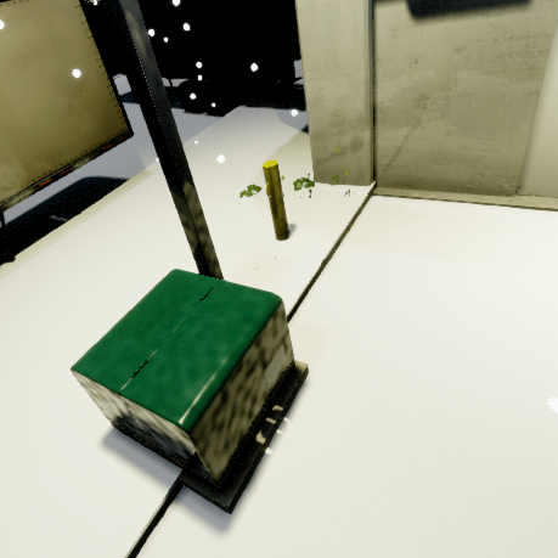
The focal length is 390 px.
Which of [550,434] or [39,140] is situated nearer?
[550,434]

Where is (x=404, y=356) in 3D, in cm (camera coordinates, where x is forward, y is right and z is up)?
(408, 124, -78)

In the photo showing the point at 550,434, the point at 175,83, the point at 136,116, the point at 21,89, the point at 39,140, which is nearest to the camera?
the point at 550,434

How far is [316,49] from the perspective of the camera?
5530 millimetres

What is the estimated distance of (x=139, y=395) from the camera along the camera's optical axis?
2.75 m

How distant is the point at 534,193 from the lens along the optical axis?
5816mm

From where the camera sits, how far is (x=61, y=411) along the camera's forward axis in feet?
12.9

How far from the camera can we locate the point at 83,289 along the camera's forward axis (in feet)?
18.2

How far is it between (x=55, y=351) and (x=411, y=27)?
609cm

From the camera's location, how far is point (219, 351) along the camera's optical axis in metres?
2.96

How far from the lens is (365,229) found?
5896 mm

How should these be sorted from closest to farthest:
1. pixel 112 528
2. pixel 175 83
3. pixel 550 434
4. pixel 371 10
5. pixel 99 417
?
pixel 112 528
pixel 550 434
pixel 99 417
pixel 371 10
pixel 175 83

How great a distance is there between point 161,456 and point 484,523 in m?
2.54

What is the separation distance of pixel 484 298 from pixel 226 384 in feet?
10.4

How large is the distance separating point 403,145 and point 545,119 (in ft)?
5.61

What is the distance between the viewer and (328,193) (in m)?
6.59

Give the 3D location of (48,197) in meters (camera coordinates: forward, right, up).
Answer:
(9.31, -5.88, 2.08)

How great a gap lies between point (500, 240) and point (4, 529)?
6115mm

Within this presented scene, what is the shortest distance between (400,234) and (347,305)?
5.30 ft

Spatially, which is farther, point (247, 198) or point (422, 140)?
point (247, 198)

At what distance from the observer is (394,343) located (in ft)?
13.8

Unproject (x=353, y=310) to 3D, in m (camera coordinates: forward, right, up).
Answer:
(4.65, 0.84, -0.36)

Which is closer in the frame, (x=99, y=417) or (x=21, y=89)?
(x=99, y=417)
